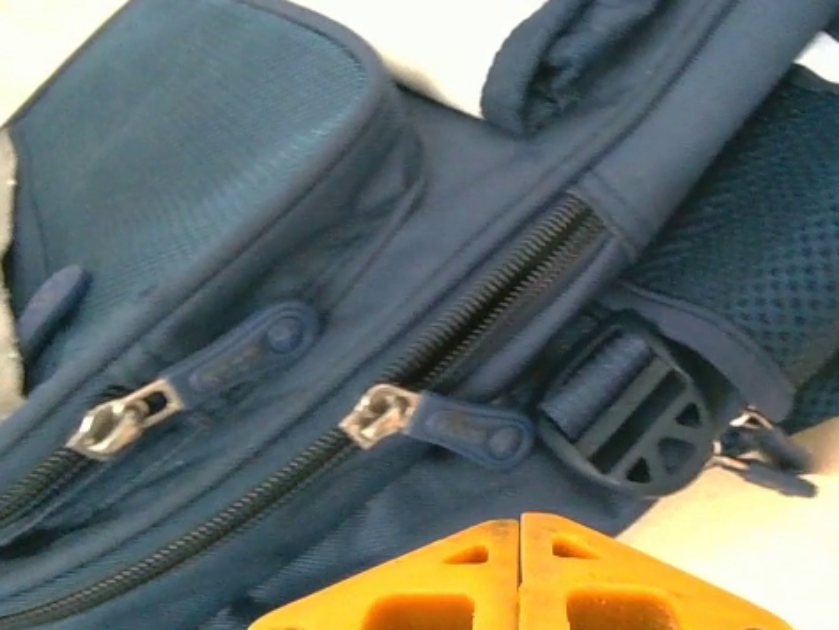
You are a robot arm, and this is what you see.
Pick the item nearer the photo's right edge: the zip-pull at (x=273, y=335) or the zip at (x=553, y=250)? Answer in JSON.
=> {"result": "the zip"}
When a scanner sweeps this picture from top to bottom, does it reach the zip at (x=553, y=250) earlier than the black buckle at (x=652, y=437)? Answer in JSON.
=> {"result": "yes"}
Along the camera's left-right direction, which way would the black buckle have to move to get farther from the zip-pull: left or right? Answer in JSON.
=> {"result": "right"}
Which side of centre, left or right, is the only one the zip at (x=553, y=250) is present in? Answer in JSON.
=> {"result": "right"}
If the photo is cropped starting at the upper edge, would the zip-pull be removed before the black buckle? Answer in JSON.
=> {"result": "yes"}
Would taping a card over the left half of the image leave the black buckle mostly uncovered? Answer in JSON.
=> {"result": "yes"}
